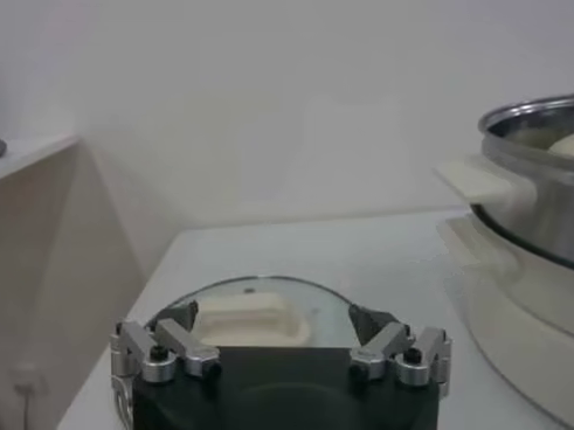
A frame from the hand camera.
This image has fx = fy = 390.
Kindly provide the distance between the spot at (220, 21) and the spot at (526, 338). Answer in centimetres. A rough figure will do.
58 cm.

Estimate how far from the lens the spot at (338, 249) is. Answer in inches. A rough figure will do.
24 in.

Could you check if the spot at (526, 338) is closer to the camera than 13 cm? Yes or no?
No.

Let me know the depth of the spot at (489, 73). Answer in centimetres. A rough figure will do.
61 cm.

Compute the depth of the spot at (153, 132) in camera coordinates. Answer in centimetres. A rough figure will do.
68 cm.

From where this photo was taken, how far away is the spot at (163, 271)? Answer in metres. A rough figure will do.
0.59 m.

